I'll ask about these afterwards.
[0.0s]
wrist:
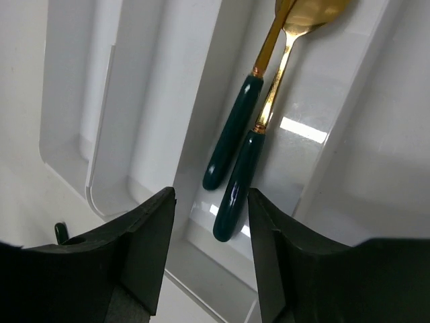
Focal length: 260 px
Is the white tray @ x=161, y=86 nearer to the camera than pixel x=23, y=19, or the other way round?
white tray @ x=161, y=86
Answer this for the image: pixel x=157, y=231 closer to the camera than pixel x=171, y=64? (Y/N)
Y
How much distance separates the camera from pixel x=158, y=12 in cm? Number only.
20.5
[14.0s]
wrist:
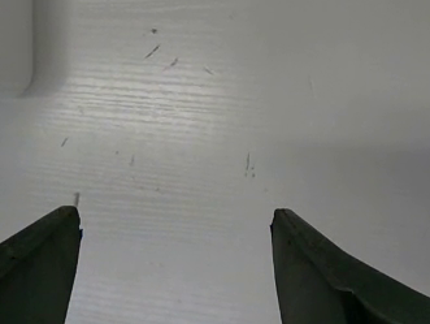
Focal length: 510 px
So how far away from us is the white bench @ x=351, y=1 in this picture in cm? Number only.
27.0
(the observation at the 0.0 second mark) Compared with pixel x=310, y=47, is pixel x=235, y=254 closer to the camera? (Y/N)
N
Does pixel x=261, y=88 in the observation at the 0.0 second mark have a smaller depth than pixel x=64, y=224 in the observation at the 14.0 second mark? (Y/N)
N
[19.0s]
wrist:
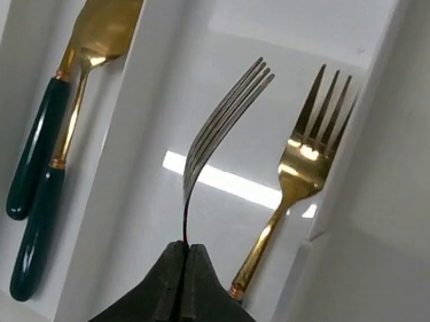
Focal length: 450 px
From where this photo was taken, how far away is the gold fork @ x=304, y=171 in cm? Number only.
19.8
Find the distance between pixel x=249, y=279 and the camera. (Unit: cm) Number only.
20.5
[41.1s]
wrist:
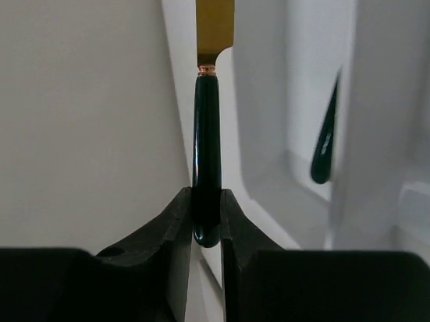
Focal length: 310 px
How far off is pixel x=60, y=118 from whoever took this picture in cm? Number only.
52.0
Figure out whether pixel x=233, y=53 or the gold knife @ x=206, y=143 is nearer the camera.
gold knife @ x=206, y=143
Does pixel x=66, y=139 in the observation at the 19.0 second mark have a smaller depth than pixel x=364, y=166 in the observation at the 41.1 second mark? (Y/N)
N
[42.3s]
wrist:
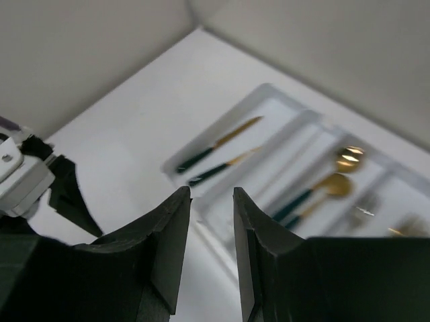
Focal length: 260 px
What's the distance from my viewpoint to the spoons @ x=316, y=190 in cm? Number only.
40.9
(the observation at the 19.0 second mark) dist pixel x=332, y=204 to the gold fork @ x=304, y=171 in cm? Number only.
1.9
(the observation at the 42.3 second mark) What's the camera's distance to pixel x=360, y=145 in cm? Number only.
40.6
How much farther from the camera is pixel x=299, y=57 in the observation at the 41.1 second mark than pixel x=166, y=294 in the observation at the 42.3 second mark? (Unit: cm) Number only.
10.4
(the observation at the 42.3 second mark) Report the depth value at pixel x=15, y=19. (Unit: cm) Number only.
52.5
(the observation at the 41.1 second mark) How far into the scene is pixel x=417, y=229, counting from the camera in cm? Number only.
13.3
